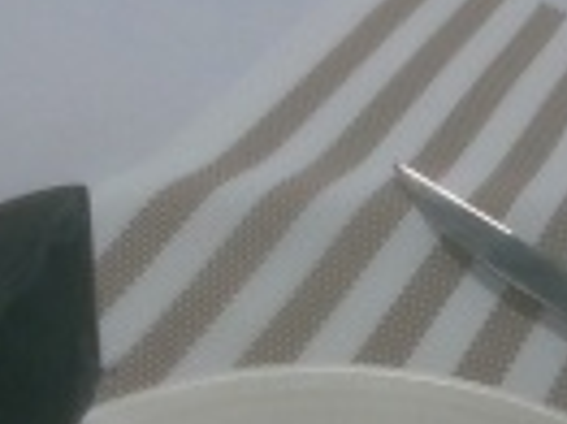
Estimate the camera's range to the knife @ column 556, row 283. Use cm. The knife @ column 556, row 283 sits about 26.2 centimetres away.
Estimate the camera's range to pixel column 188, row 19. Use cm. Pixel column 188, row 19 sits about 32.2 centimetres away.
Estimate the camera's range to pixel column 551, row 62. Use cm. Pixel column 551, row 62 sits about 32.8 centimetres away.
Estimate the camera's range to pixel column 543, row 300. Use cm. Pixel column 543, row 300 sits about 25.8 centimetres away.
